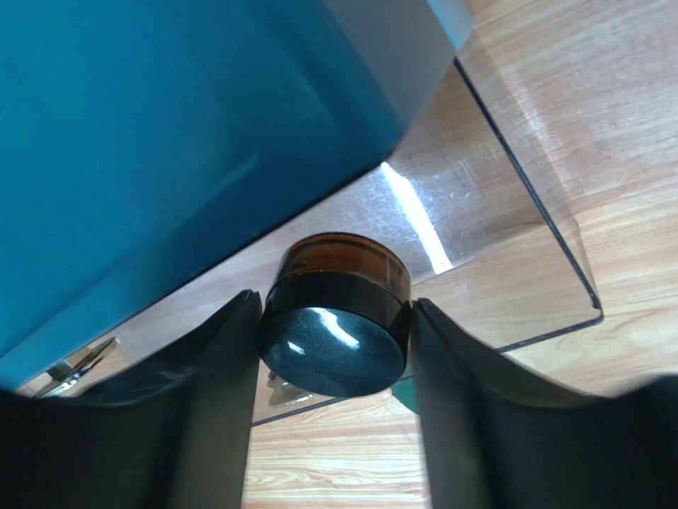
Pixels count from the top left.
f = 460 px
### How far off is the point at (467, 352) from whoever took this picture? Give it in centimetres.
9.3 cm

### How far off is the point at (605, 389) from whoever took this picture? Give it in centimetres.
24.9 cm

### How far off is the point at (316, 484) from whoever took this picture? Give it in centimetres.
38.1 cm

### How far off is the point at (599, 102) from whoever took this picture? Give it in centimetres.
18.2 cm

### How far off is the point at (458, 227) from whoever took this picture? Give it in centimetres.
22.8 cm

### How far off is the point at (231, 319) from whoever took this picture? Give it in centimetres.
11.4 cm

